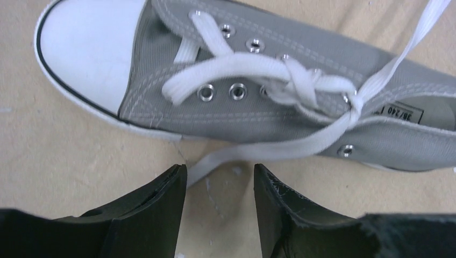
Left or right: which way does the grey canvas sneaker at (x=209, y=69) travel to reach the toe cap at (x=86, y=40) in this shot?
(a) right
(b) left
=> (b)
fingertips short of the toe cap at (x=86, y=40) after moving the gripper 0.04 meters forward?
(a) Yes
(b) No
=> (b)
